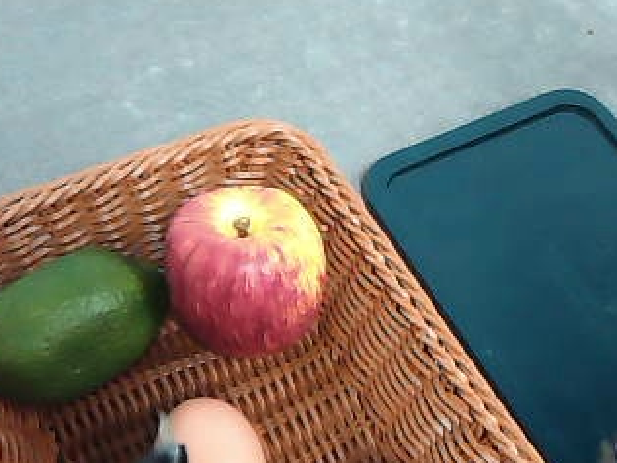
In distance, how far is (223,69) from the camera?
0.551 metres

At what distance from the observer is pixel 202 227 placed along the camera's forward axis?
381 mm

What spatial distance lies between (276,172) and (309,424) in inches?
4.93

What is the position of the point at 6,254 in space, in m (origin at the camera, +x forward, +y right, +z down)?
(0.416, -0.134, 0.011)

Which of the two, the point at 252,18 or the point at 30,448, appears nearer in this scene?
the point at 30,448

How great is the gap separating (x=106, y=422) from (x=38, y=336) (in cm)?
5.8

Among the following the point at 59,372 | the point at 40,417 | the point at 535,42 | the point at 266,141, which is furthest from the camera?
the point at 535,42

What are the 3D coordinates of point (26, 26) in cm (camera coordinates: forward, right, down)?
(56.7, -17.0, -12.4)

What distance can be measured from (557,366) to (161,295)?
194 mm

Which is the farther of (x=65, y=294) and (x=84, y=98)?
(x=84, y=98)

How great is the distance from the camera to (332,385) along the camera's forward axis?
417mm

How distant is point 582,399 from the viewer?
0.419 metres

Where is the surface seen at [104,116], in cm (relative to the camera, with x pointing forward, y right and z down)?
(52.5, -11.5, -6.6)

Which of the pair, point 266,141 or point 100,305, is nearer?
point 100,305

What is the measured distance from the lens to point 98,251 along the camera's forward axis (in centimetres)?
39.7

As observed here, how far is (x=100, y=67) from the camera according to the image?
54.8cm

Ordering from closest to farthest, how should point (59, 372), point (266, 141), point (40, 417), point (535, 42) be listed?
point (59, 372)
point (40, 417)
point (266, 141)
point (535, 42)

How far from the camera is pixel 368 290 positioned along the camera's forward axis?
400 millimetres

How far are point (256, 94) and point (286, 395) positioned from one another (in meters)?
0.203

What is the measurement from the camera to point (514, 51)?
0.567 meters

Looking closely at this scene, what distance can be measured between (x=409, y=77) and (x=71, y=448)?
0.295 meters

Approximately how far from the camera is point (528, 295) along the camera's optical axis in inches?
17.84

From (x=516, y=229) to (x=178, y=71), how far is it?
22.5 centimetres
